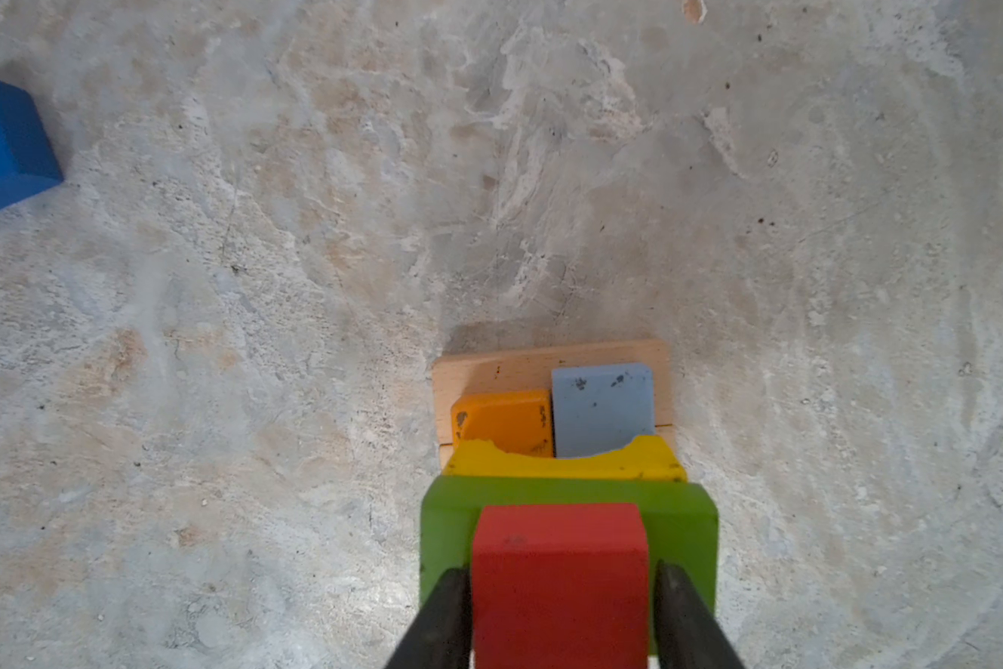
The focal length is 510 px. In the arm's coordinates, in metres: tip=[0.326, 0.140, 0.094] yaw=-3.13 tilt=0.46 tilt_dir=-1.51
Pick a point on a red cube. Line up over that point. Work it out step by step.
Red cube: at (558, 621)
Spot straight below the gripper: (557, 597)
Error right in the image: about 0.001 m
Error up in the image: about 0.000 m
Image right, in the arm's axes = (cos(yaw), sin(yaw)) = (cos(-3.13), sin(-3.13)) = (-1.000, -0.012)
Image up, in the arm's axes = (-sin(yaw), cos(yaw)) = (0.012, -1.000)
Move = error right * image right + error up * image up = 0.001 * (-1.000, -0.012) + 0.000 * (0.012, -1.000) = (-0.001, 0.000) m
New position = tip + move = (0.326, 0.140) + (-0.001, 0.000) = (0.325, 0.140) m
Length of the move = sqrt((-0.001)^2 + 0.000^2) = 0.001 m
Lined up already (within 0.02 m)? 0.001 < 0.02, so yes
